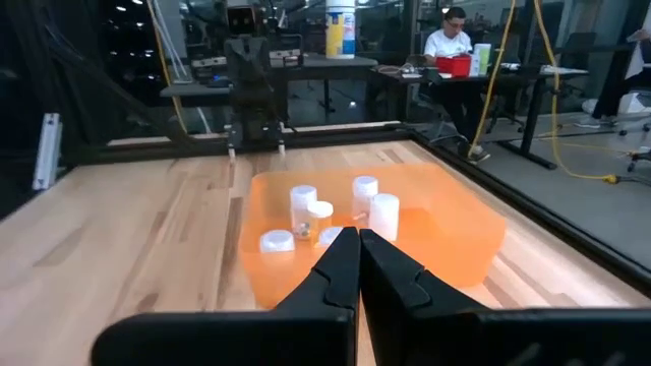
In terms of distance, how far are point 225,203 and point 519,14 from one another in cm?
382.2

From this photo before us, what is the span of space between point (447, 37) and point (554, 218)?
9.330 ft

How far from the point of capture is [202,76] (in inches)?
20.90

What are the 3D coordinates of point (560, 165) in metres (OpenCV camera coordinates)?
(2.065, -0.171, 2.919)

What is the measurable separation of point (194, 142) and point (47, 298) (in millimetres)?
448

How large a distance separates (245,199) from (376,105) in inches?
114.17

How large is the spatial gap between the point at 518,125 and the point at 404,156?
3.572 meters

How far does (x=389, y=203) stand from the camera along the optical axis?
37.4 cm

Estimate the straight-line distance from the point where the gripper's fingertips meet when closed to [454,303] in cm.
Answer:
5.2

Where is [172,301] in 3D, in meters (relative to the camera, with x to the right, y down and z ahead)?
(-0.156, 0.116, 0.324)

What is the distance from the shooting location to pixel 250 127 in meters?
0.720

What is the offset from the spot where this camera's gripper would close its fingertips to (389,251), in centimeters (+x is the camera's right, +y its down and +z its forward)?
(0.5, -0.1, -2.5)

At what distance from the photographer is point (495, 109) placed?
3.547 m

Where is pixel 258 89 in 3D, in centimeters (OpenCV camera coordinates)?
(-14.3, -19.0, 66.3)

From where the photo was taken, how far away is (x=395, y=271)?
7.3 centimetres

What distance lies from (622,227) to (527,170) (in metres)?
0.945

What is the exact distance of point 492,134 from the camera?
3539 millimetres

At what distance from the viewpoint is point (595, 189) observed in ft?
8.177

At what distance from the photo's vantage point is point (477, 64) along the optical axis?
8.550 feet

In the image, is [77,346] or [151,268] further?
[151,268]

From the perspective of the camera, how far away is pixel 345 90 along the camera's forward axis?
3.281 metres

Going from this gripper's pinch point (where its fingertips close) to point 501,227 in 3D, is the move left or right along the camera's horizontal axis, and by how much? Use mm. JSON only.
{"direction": "right", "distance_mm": 155}

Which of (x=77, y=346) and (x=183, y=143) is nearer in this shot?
(x=77, y=346)

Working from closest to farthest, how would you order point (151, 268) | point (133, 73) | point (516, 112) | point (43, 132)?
point (151, 268) < point (43, 132) < point (133, 73) < point (516, 112)

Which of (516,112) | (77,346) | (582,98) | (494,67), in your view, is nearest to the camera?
(77,346)

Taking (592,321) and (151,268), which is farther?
(151,268)

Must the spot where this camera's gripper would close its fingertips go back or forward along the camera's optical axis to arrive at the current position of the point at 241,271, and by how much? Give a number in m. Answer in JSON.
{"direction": "forward", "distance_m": 0.255}
